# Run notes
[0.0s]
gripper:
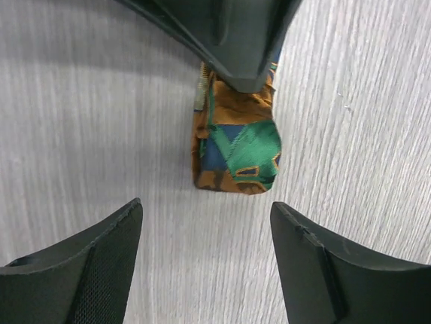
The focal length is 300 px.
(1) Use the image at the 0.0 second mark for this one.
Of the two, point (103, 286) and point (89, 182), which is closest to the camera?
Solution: Point (103, 286) is nearer.
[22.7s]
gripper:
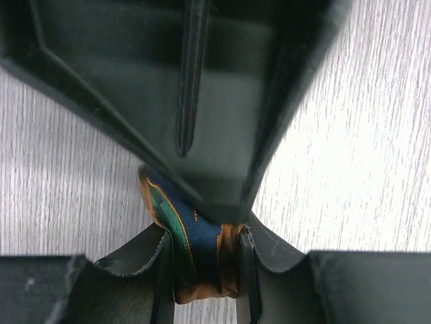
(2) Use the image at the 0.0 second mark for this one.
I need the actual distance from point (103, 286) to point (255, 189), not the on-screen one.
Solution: Just about 0.067 m.
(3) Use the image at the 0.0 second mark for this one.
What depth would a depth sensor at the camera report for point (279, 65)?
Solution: Approximately 0.157 m.
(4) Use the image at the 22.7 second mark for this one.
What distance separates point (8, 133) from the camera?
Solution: 0.147 m or so.
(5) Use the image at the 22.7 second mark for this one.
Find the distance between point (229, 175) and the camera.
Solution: It's roughly 0.088 m from the lens.
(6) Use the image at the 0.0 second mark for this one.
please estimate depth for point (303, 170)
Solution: Approximately 0.177 m.
